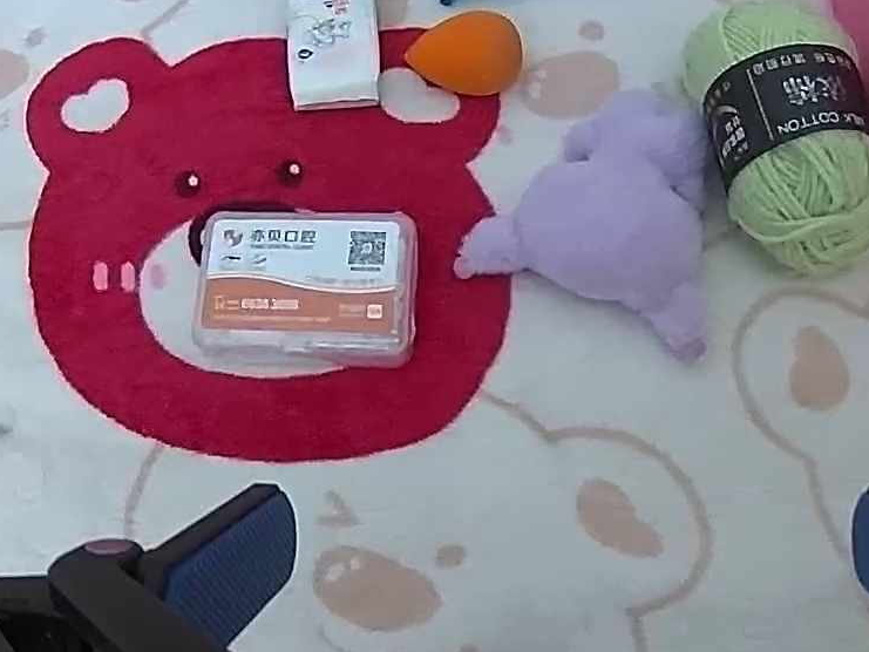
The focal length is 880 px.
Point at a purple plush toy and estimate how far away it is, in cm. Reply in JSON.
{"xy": [605, 219], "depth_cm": 34.9}
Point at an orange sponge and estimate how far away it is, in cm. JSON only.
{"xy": [469, 55], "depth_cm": 38.4}
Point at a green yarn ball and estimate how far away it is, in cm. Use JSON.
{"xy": [814, 203], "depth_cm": 32.9}
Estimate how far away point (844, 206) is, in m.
0.328
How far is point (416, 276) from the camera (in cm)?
35.3
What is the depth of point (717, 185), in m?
0.390
